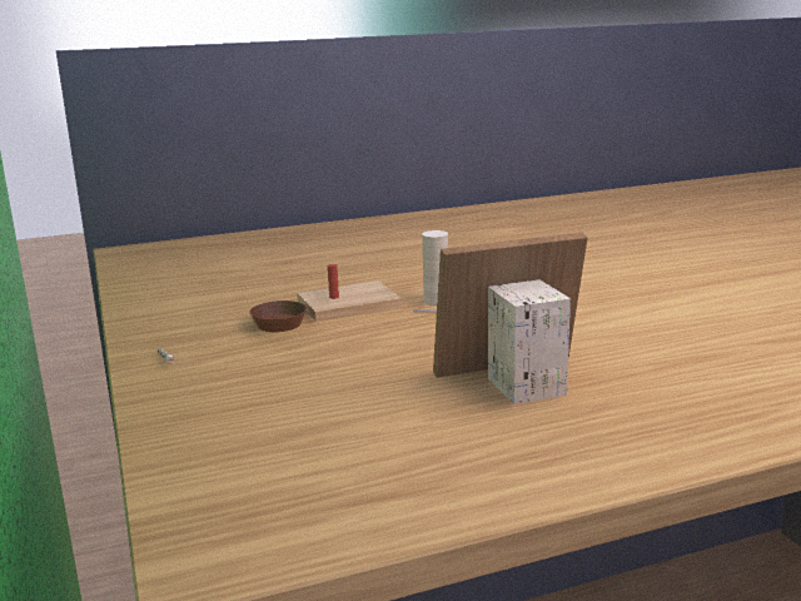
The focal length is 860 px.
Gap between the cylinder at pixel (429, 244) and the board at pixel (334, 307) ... 3.0cm
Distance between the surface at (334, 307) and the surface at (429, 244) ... 12.9cm
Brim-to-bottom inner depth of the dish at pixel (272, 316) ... 1.4cm
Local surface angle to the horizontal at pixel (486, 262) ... 78 degrees
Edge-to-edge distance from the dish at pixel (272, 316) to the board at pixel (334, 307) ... 0.9cm
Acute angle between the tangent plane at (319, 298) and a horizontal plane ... 0 degrees
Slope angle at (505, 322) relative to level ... 90 degrees
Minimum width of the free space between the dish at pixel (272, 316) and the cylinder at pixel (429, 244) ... 14.2cm
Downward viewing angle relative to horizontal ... 19 degrees
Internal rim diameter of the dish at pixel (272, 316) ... 6.1cm
